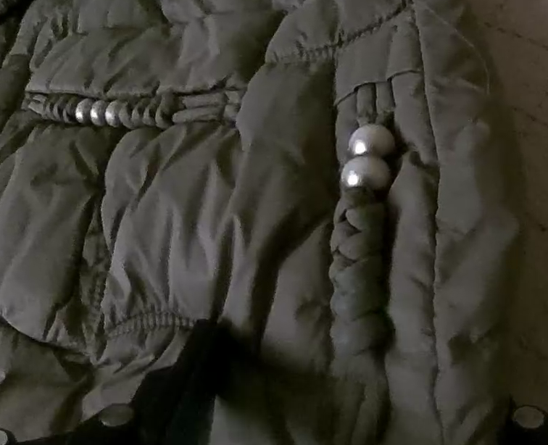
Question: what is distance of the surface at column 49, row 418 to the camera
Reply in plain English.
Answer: 13.3 cm from the camera.

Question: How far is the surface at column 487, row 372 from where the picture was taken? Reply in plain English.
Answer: The camera is 8.1 cm from the surface at column 487, row 372.

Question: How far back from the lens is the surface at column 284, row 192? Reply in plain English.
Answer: It's roughly 12.5 cm from the lens.

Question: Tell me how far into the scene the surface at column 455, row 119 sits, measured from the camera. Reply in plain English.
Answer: Around 11.4 cm.

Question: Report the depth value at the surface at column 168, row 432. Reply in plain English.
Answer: Its depth is about 7.7 cm.

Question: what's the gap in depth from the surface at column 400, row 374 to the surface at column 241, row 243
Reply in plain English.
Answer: About 3.1 cm further away.

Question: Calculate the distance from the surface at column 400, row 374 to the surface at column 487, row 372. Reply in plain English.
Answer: Looks like 1.9 cm.

